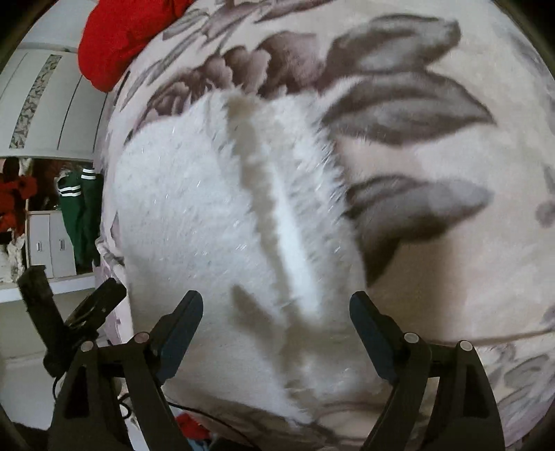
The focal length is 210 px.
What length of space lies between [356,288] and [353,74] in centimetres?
20.5

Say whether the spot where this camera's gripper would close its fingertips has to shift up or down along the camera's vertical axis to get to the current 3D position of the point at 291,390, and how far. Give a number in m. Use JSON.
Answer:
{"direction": "down", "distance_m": 0.130}

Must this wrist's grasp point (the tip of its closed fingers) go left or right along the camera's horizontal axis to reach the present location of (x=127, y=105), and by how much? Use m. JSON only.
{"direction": "left", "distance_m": 0.455}

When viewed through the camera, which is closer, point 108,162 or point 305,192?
point 305,192

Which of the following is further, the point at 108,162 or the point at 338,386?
the point at 108,162

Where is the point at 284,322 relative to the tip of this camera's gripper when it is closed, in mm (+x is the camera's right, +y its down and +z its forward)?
(5, 42, 53)

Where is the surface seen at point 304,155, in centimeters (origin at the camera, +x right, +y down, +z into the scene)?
(2.3, -7.0, 17.7)

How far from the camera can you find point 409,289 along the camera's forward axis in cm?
14.6

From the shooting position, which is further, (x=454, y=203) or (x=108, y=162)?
(x=108, y=162)

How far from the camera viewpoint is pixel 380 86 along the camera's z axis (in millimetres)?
148

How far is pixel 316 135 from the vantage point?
0.175 metres

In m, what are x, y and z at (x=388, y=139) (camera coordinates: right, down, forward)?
(0.094, -0.081, 0.150)

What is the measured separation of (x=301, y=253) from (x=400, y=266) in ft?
0.278

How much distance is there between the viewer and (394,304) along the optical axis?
151 millimetres

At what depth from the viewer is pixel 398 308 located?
0.149 meters

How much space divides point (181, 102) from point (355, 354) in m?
0.424

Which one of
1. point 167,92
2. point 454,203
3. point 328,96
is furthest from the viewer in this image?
point 167,92

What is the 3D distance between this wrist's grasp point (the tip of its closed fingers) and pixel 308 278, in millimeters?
51

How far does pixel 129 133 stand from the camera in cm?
39.2

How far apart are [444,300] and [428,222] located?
67mm

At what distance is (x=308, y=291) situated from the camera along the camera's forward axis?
0.174 meters

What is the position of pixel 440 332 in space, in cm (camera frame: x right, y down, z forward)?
(13.9, 8.3, 12.7)

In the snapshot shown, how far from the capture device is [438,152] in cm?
13.0

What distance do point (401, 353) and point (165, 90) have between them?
1.717 feet

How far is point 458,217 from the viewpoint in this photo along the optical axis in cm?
12.6

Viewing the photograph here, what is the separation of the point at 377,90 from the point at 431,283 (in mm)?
180

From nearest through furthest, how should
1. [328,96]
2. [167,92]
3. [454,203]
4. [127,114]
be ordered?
[454,203] → [328,96] → [167,92] → [127,114]
